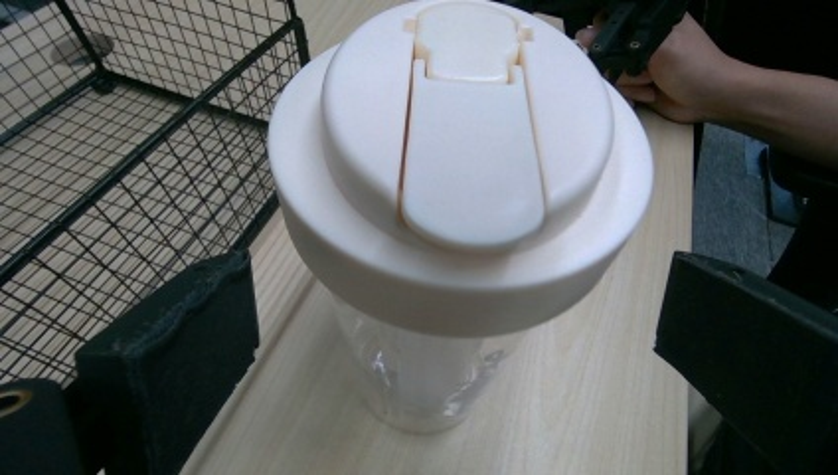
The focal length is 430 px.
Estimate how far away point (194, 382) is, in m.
0.067
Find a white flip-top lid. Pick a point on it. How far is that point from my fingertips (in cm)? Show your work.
Where the fingertips would meet: pixel (455, 266), depth ≈ 11.4 cm
White flip-top lid: pixel (457, 147), depth ≈ 7.9 cm
Ahead = object depth - fingertip depth = 7.9 - 11.4 = -3.5 cm
Right of the fingertips ≈ -0.3 cm
Down from the fingertips ≈ -2.4 cm
Total distance = √(ahead² + right² + down²) = √((-3.5)² + (-0.3)² + (-2.4)²) = 4.3 cm
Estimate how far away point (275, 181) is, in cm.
8.6
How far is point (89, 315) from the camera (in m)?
0.234
